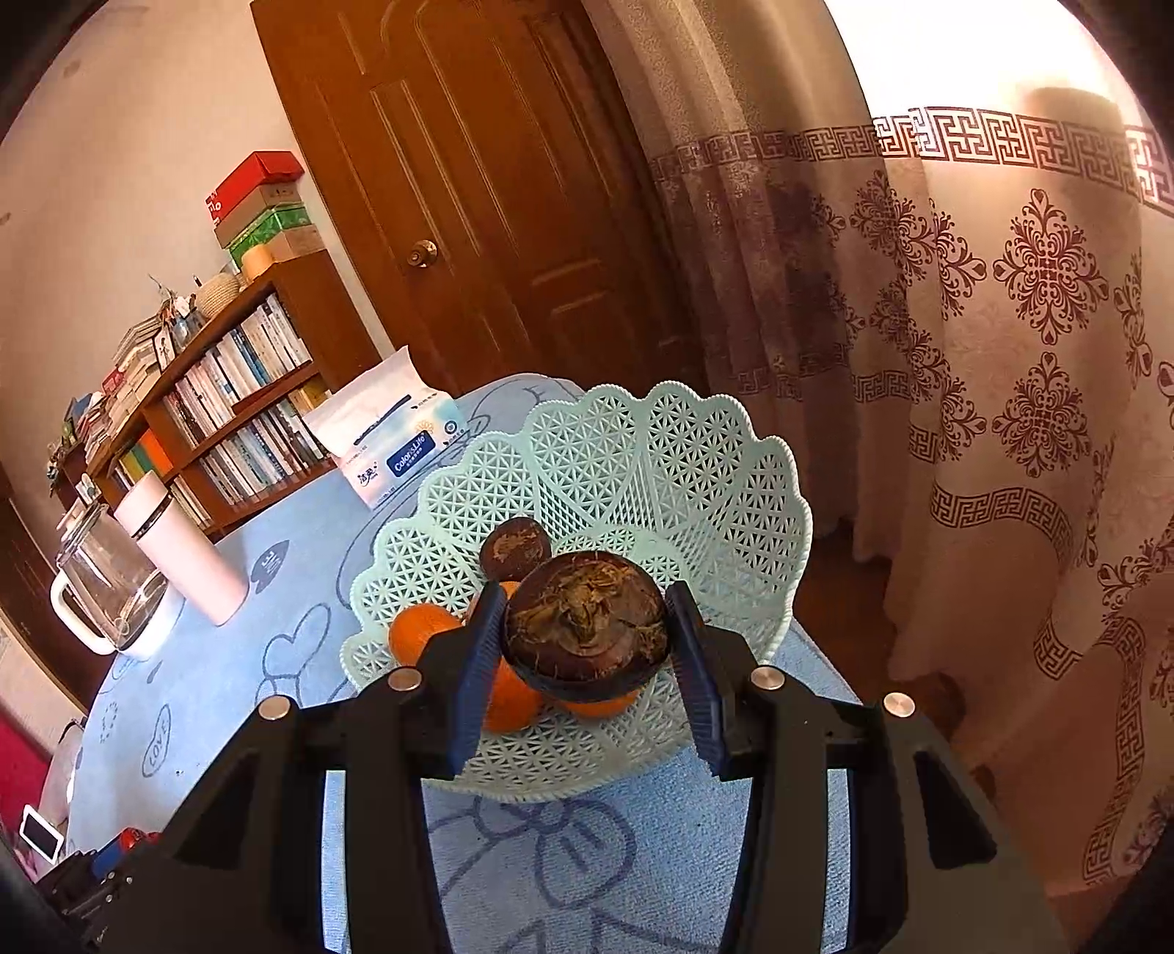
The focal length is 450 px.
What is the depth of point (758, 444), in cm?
18.4
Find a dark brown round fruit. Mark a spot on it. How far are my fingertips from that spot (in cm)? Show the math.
Where the fingertips would meet: pixel (585, 605), depth: about 12.9 cm
Dark brown round fruit: pixel (585, 621), depth: about 10.0 cm
Forward = object depth - fingertip depth = 10.0 - 12.9 = -2.9 cm
Right of the fingertips: about 0.0 cm
Down from the fingertips: about -0.4 cm
Straight-line distance = sqrt(forward^2 + right^2 + down^2) = sqrt((-2.9)^2 + 0.0^2 + (-0.4)^2) = 2.9 cm
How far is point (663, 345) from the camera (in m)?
1.127
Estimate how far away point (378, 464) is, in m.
0.378
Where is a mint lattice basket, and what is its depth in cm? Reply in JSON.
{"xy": [670, 481], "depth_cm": 23.8}
